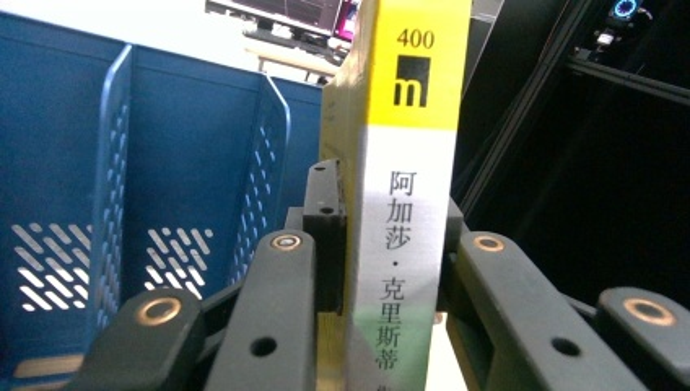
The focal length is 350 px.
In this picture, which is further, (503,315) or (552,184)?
(552,184)

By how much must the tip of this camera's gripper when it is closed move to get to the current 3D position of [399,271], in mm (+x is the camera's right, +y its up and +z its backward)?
(2, -14, 37)

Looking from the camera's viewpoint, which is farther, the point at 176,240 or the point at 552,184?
the point at 552,184

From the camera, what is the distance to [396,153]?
70 mm

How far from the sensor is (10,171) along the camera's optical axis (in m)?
0.22

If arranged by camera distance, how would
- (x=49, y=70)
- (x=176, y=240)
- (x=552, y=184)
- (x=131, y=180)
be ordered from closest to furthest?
1. (x=49, y=70)
2. (x=131, y=180)
3. (x=176, y=240)
4. (x=552, y=184)

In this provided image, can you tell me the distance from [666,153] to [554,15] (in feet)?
2.02

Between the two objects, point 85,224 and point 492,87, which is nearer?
point 85,224

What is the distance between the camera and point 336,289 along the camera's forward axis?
8.8 cm

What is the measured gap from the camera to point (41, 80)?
20.4 cm

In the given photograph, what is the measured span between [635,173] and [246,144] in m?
1.37

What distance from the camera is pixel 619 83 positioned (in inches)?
44.34

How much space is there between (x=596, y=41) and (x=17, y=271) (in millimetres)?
1574

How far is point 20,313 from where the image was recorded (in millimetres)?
272

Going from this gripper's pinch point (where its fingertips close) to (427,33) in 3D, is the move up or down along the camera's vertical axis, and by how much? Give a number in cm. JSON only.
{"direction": "up", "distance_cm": 3.2}

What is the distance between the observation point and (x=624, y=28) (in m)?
1.14

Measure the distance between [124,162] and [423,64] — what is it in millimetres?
221

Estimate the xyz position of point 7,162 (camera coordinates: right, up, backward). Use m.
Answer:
(-0.210, 0.021, -0.219)

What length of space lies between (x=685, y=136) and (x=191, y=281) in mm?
1360

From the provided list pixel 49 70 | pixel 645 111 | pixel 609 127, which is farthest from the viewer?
pixel 609 127

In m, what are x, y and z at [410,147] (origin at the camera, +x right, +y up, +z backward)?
(0.013, 0.009, -0.070)

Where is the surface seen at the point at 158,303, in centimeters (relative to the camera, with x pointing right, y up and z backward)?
(-3.2, -1.9, -6.0)

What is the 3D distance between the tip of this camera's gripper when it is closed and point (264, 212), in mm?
118

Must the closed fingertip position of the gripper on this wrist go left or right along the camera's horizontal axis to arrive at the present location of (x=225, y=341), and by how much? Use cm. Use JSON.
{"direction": "left", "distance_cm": 2.8}

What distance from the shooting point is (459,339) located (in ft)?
0.25

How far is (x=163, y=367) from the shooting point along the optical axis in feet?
0.16

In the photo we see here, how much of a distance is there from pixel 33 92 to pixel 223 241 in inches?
6.34
